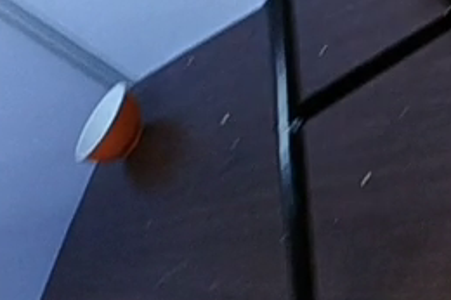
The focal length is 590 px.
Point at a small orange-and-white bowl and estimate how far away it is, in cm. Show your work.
Location: (111, 130)
Opposite edges: (97, 161), (131, 95)
Span in pixels = sqrt((131 - 97)**2 + (161 - 95)**2) = 74 px
Physical span ~ 9.8 cm
Distance from the camera = focal length * physical span / span in pixels = 590 * 9.8 / 74 = 78.1 cm
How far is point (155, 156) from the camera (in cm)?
70.9
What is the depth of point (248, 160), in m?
0.53
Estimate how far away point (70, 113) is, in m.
0.93
